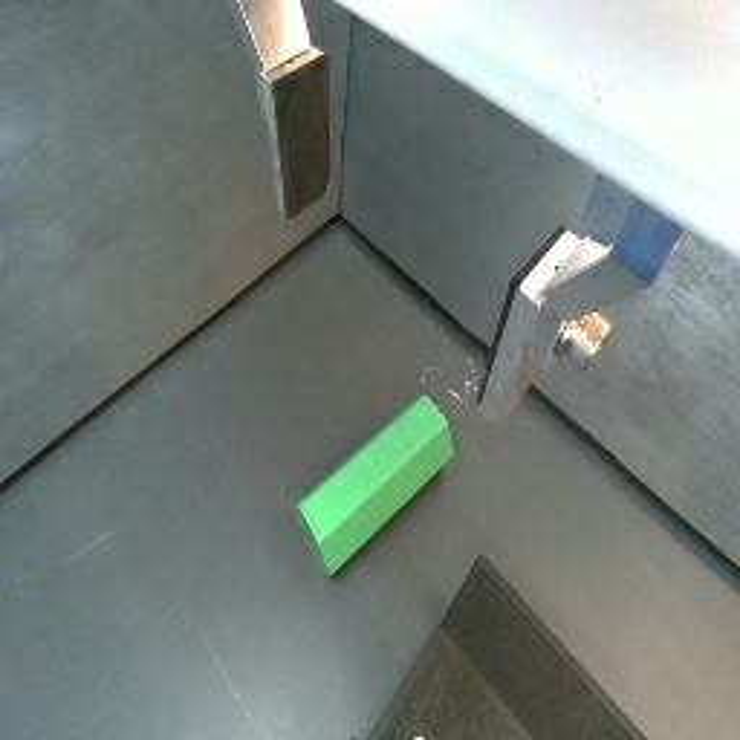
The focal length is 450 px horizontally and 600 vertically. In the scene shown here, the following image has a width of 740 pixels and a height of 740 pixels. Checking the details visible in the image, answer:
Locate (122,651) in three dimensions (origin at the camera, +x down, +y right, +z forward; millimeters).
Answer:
(121, -138, 259)

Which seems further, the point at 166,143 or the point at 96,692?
the point at 166,143

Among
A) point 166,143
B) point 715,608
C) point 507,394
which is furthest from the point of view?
point 166,143

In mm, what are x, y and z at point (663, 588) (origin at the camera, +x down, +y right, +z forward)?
(100, 187, 277)

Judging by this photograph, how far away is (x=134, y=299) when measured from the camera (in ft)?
1.110

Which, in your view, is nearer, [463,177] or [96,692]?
[96,692]

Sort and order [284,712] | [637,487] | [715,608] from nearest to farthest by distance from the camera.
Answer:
[284,712]
[715,608]
[637,487]

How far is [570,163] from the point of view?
32.5cm

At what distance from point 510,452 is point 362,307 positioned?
0.485 feet

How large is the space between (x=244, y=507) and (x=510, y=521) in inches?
6.92

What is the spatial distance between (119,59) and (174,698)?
0.325 m

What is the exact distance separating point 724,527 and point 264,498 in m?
0.291

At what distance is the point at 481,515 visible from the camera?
299mm

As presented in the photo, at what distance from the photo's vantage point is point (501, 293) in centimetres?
34.9

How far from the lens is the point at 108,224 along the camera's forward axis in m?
0.327

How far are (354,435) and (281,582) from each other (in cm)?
9.1

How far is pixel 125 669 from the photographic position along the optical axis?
25.5 cm

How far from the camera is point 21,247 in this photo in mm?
301

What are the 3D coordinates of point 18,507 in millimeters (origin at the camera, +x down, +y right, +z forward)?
(68, -230, 300)

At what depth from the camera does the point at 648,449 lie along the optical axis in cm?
29.8

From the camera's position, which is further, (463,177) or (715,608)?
(463,177)

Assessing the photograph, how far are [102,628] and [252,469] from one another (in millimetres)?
112

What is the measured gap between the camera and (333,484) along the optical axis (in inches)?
10.58
